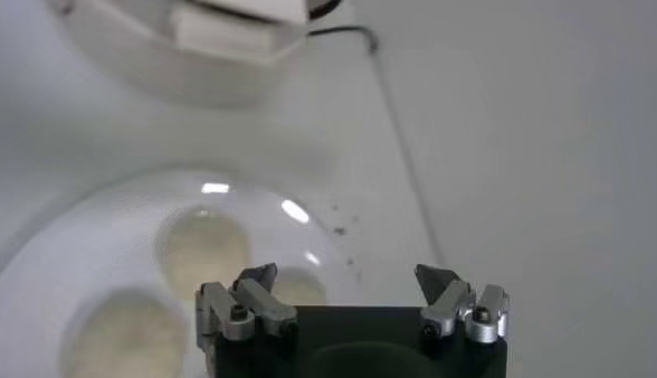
[request] Compared with the point at (644, 243), is the point at (95, 371) farther from the camera? Yes or no?
[reply] no
[request] Of the point at (413, 79) and the point at (356, 346), which lies nearer to the camera?
[reply] the point at (356, 346)
[request] How far off is the point at (294, 293) from whoever took this picture?
[reply] 14.7 in
[request] Please tell me the depth of the point at (11, 101) as seen from the camera.
[reply] 12.7 in
[request] Estimate depth: the point at (411, 273).
[reply] 17.8 in
